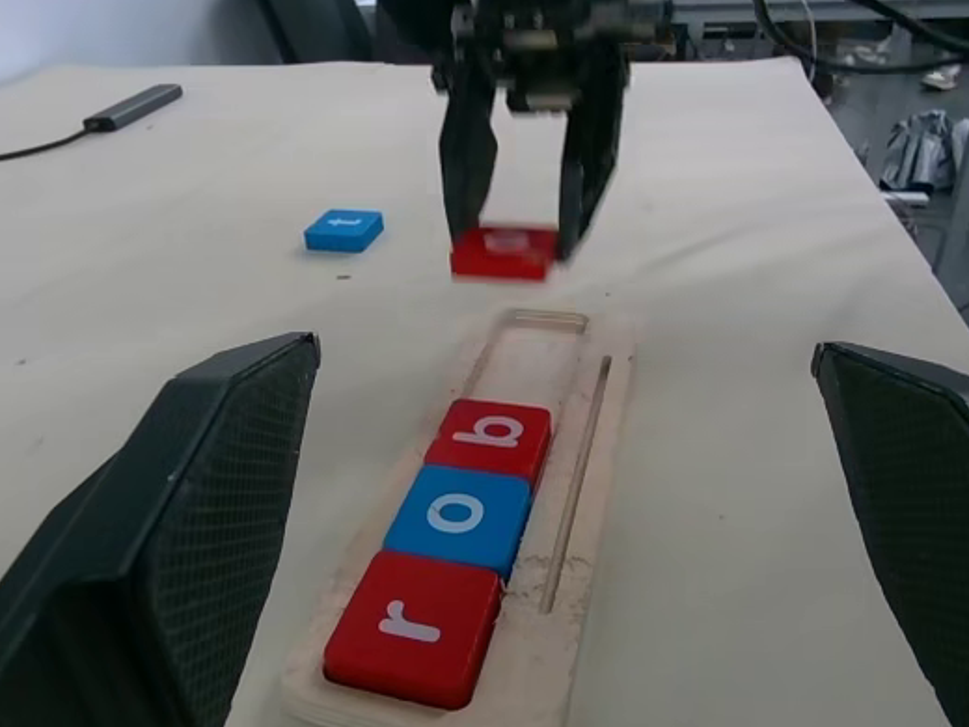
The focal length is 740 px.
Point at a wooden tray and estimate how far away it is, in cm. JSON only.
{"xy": [563, 364], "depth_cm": 25.3}
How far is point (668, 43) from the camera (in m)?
0.25
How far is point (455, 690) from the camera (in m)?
0.14
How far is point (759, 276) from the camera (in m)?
0.31
